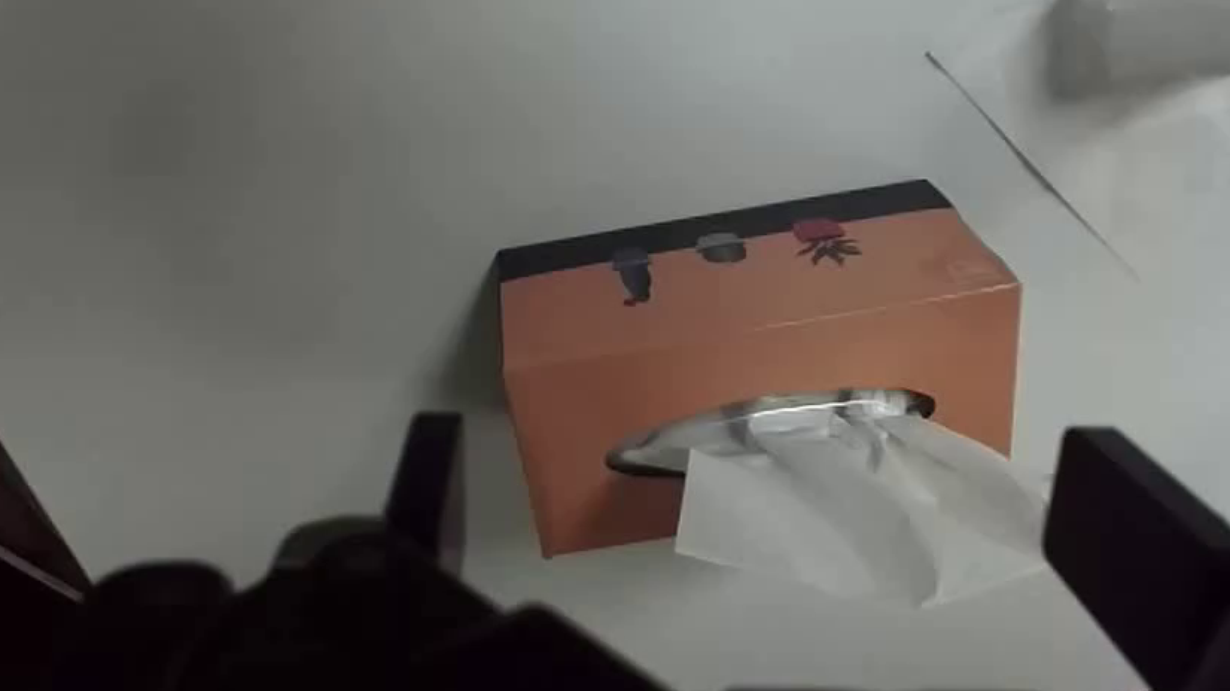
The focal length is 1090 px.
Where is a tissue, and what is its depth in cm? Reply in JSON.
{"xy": [873, 507], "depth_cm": 44.9}
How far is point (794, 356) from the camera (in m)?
0.492
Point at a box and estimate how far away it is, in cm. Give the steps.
Location: (821, 295)
Opposite edges: (508, 406), (1019, 320)
Span in the image = √((1019 − 508)² + (406 − 320)²) = 518 px
Physical span ≈ 23.3 cm
Depth = focal length × physical span / span in the image = 1090 × 23.3 / 518 = 49.0 cm
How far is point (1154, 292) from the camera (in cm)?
63.7
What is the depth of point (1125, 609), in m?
0.141
